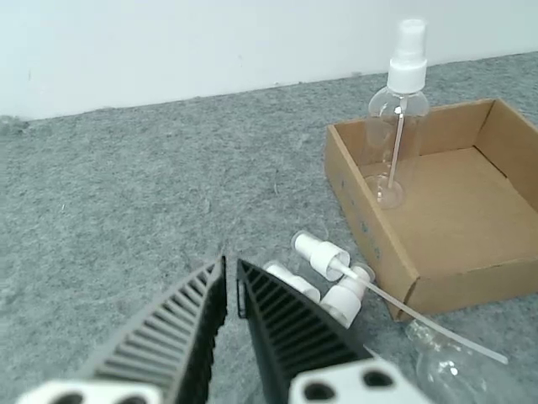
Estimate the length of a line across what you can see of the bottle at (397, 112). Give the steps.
Actual span: about 4.0 cm
Edges: (368, 106), (424, 119)
Apparent span = sqrt((424 - 368)^2 + (119 - 106)^2) = 57 px
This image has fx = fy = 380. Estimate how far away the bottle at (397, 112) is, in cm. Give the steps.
Distance from the camera = focal length * actual span / apparent span = 380 * 4.0 / 57 = 26.7 cm
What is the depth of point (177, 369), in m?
0.080
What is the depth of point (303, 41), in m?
0.434
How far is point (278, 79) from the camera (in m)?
0.465
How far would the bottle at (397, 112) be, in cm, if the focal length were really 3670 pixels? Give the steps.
Distance from the camera = focal length * actual span / apparent span = 3670 * 4.0 / 57 = 257.5 cm
